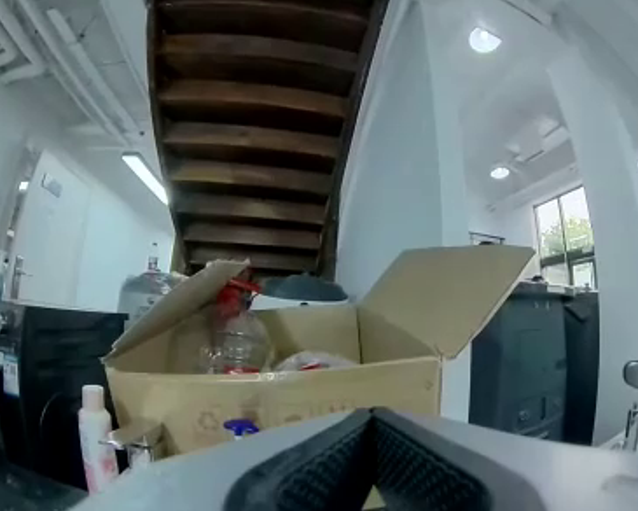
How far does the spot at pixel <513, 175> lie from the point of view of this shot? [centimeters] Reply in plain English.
Along the camera's viewing axis, the spot at pixel <513, 175> is 499.7cm out.

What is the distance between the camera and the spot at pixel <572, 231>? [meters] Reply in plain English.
The spot at pixel <572, 231> has a depth from the camera of 4.317m.

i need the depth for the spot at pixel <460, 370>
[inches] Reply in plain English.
The spot at pixel <460, 370> appears at a camera distance of 23.8in.

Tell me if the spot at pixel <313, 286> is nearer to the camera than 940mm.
Nope.

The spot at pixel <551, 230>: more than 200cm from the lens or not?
Yep.

